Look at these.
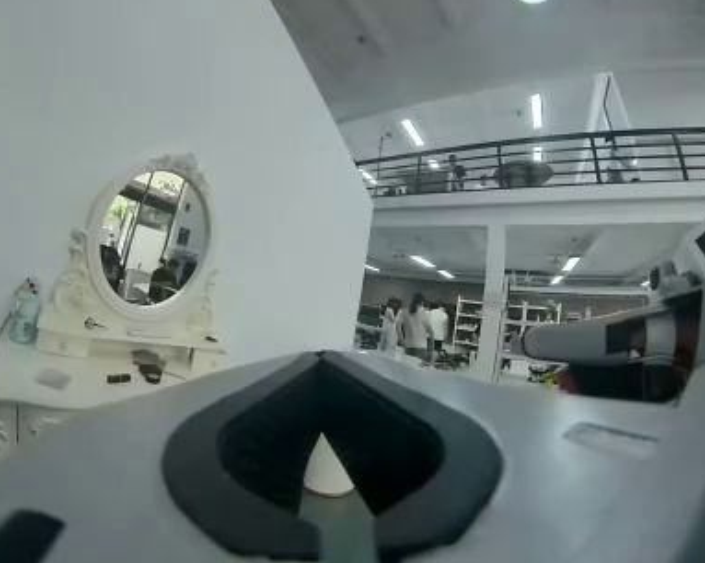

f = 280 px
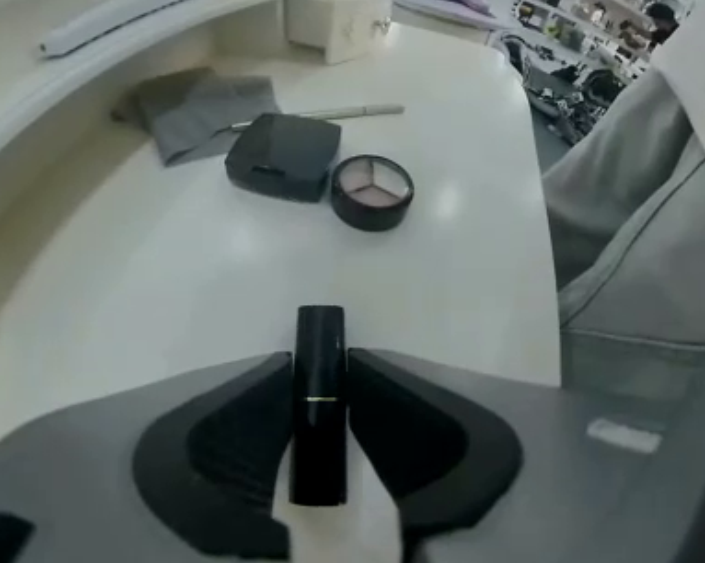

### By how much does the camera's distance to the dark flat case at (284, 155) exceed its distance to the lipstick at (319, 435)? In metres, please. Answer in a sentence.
Along the optical axis, the dark flat case at (284, 155) is offset behind the lipstick at (319, 435) by 0.05 m.

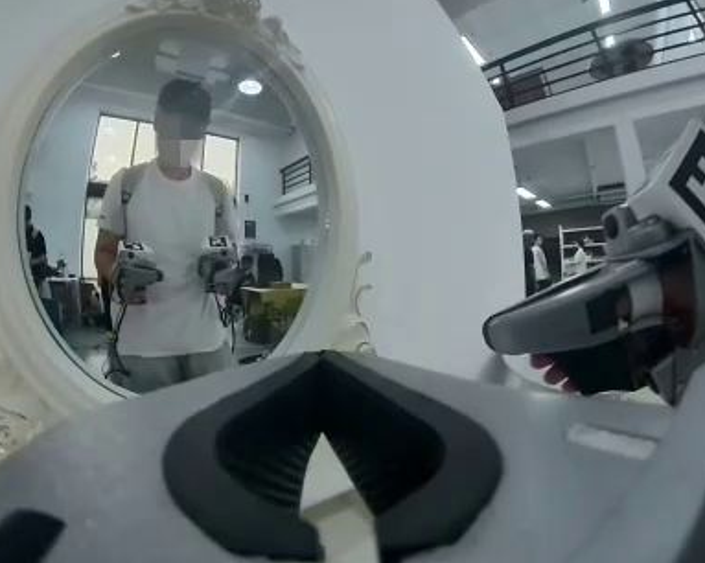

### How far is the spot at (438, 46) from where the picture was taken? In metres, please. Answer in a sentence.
From the viewpoint of this photo, the spot at (438, 46) is 0.87 m away.

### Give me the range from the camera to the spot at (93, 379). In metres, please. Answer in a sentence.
The distance from the camera to the spot at (93, 379) comes out to 0.27 m.

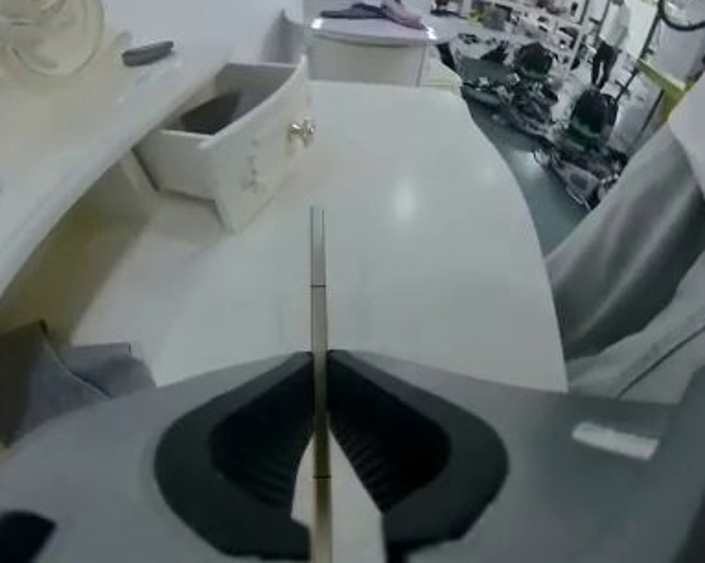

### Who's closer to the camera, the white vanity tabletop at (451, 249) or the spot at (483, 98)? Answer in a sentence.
Of the white vanity tabletop at (451, 249) and the spot at (483, 98), the shallower in depth is the white vanity tabletop at (451, 249).

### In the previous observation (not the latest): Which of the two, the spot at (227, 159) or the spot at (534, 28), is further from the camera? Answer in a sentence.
Of the spot at (227, 159) and the spot at (534, 28), the one with the larger depth is the spot at (534, 28).

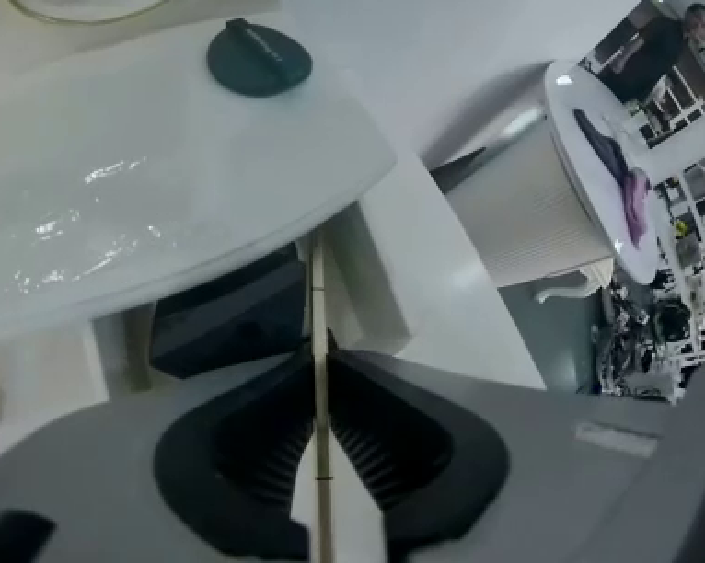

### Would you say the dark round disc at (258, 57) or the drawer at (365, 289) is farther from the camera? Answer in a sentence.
Of the pair the dark round disc at (258, 57) and the drawer at (365, 289), the one farther out is the drawer.

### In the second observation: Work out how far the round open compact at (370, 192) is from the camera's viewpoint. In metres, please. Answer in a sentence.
In camera coordinates, the round open compact at (370, 192) has a depth of 0.16 m.

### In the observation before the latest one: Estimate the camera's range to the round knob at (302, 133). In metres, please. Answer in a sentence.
The estimated depth of the round knob at (302, 133) from the camera is 0.20 m.

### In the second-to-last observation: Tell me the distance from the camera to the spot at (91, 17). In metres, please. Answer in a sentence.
The distance between the lens and the spot at (91, 17) is 0.11 m.

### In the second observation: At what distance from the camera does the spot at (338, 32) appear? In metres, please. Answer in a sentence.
The distance between the lens and the spot at (338, 32) is 0.23 m.

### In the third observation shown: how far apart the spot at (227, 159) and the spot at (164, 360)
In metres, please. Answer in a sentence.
distance from the spot at (227, 159) to the spot at (164, 360) is roughly 0.31 m

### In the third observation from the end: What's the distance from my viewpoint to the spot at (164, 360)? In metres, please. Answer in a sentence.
The spot at (164, 360) lies at roughly 0.33 m from the camera.

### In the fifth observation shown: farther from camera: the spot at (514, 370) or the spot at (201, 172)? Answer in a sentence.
Ranking the spot at (514, 370) and the spot at (201, 172) by depth, the farther comes out as the spot at (514, 370).

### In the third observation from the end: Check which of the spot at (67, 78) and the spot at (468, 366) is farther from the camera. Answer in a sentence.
Between the spot at (67, 78) and the spot at (468, 366), the greater distance from the camera belongs to the spot at (468, 366).

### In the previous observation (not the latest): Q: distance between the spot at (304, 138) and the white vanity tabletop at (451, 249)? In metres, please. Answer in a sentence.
Going straight from the spot at (304, 138) to the white vanity tabletop at (451, 249) covers 0.14 m.

